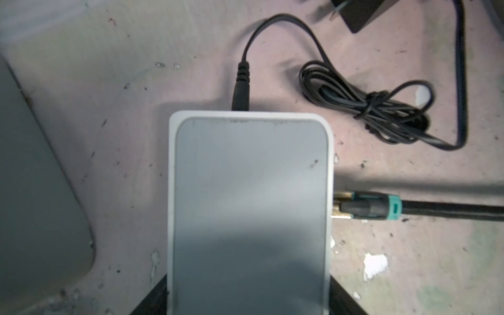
the black plug at (242, 87) depth from viewpoint (cm): 8.5
fingertip centering move for the black plug at (242, 87) (cm; positive means left and down): (0.0, -8.4)
